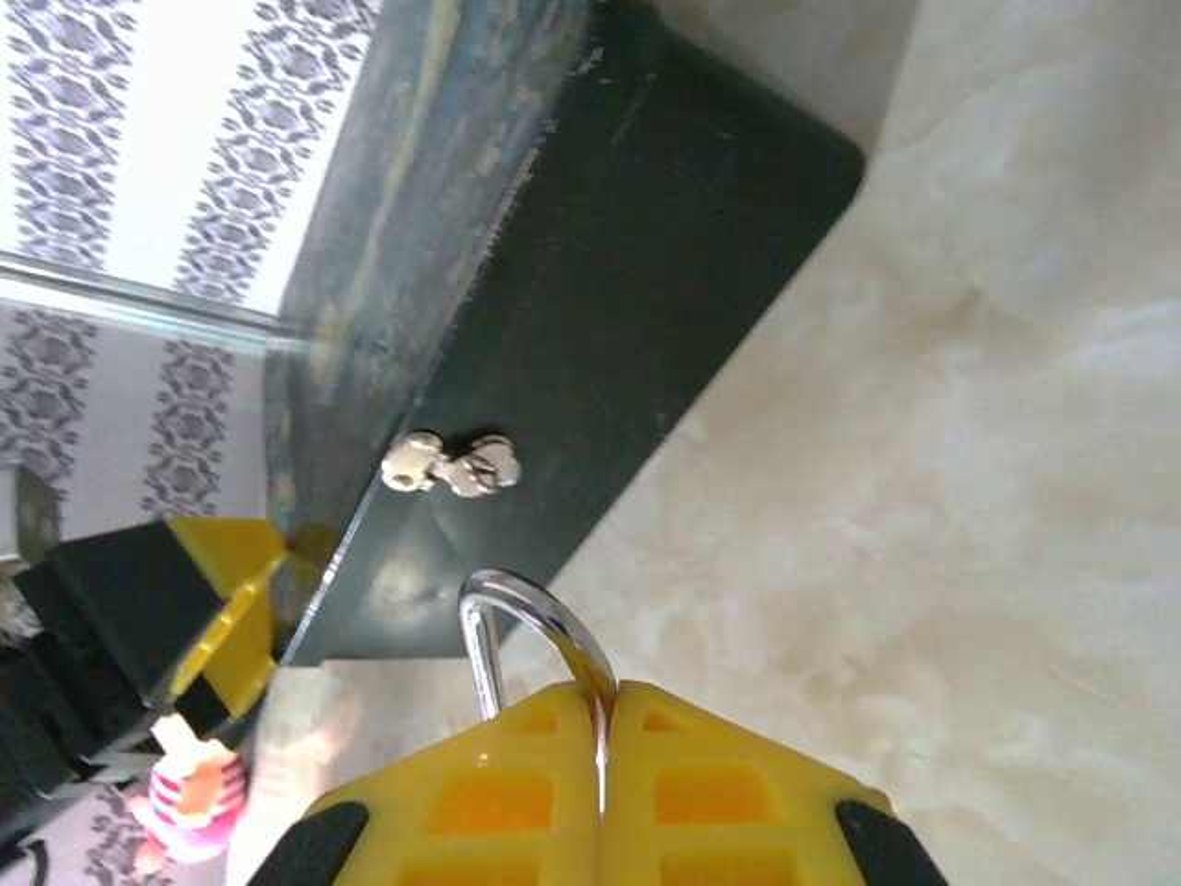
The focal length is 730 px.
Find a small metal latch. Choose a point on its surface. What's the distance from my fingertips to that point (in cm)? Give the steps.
Where the fingertips would meet: at (595, 725), depth ~ 9.3 cm
Small metal latch: at (416, 460), depth ~ 19.6 cm
Forward = object depth - fingertip depth = 19.6 - 9.3 = 10.3 cm
Right of the fingertips ~ -4.8 cm
Down from the fingertips ~ -3.3 cm
Distance = sqrt(forward**2 + right**2 + down**2) = sqrt(10.3**2 + (-4.8)**2 + (-3.3)**2) = 11.8 cm
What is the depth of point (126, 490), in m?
0.741
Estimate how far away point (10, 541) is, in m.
0.260
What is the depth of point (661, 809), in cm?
6.7
